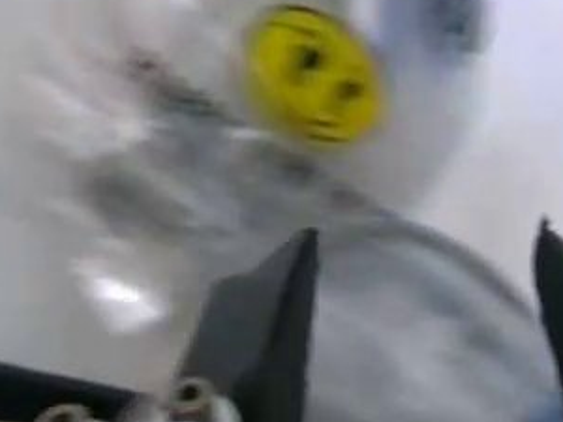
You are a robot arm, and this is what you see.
The estimated depth of point x=109, y=407 from the camera is 23.6 in.
Point x=68, y=327 lies at a distance from point x=8, y=188 of about 6.3 in.
Judging by eye, point x=68, y=287 is 21.3 in from the camera.
The distance from the camera to point x=8, y=188 is 16.7 in.
The range from the camera to point x=68, y=327 is 22.0 in.
